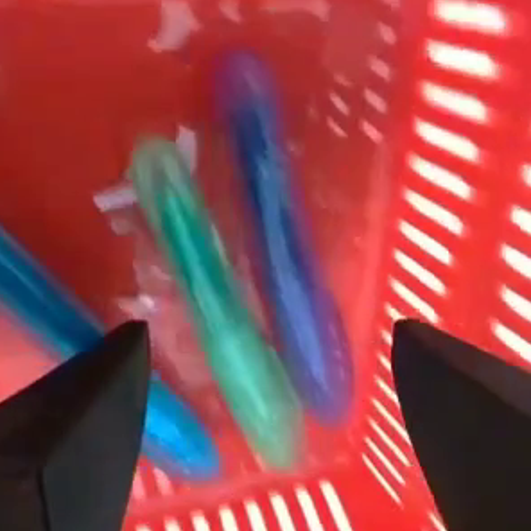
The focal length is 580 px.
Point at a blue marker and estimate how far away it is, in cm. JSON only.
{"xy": [304, 313], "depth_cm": 12.1}
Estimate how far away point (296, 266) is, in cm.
11.6
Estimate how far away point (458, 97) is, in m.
0.10
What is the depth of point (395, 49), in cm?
10.2
